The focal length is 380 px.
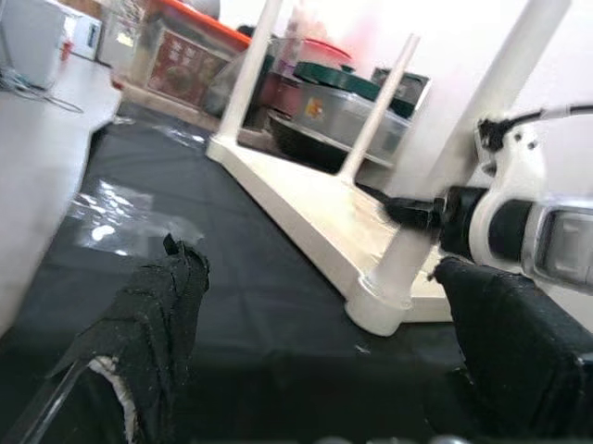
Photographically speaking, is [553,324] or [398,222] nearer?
[553,324]

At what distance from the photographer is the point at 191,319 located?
0.290 feet

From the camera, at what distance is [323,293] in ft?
1.305

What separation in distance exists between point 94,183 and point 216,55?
96.2 centimetres

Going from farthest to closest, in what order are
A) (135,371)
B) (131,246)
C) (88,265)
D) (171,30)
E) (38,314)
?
(171,30) → (131,246) → (88,265) → (38,314) → (135,371)

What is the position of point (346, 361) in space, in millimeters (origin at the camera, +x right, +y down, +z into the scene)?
(37, 110, 302)

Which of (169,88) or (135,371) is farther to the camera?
(169,88)

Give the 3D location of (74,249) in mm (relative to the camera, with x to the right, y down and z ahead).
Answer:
(-172, 19, 285)

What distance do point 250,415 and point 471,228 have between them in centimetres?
21.1

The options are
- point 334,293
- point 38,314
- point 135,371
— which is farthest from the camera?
point 334,293

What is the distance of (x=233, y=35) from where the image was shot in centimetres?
121.6

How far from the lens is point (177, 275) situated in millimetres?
82

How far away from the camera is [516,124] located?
284 millimetres

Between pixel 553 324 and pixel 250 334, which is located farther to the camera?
pixel 250 334

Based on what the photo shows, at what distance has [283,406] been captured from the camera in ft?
0.889

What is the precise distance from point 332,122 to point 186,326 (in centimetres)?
105.4

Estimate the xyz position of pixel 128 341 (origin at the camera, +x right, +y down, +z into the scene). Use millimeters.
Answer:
(-28, 19, 61)

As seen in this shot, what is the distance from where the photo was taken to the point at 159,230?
0.370 meters

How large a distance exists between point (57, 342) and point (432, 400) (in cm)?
20.4

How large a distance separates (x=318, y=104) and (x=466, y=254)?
0.939 meters

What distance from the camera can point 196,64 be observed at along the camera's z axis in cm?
120.9

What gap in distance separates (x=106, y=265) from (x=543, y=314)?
28.5 centimetres

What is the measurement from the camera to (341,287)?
41.4cm
